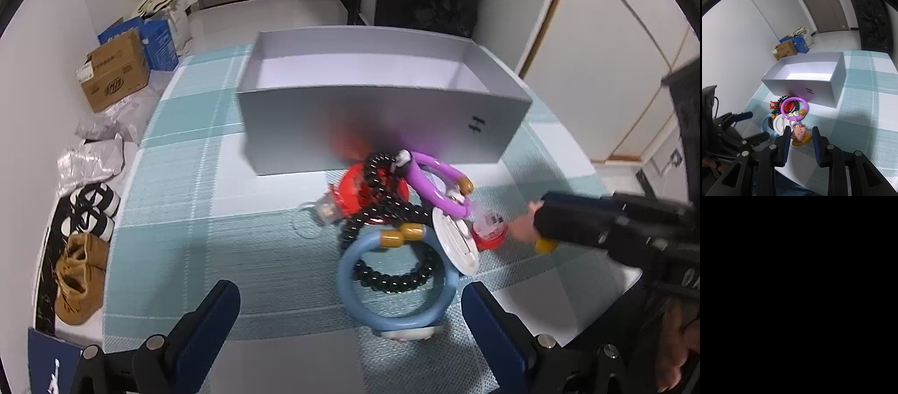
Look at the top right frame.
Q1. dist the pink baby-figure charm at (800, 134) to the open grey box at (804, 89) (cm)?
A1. About 7.7 centimeters apart.

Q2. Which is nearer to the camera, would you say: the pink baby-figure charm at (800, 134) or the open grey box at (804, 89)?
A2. The pink baby-figure charm is closer to the camera.

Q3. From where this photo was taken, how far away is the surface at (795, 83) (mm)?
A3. Its depth is about 160 millimeters.

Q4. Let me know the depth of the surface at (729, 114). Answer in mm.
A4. The depth is 188 millimeters.

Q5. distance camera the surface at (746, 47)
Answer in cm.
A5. It's about 85.8 centimeters away.

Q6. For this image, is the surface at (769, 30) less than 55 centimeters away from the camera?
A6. no

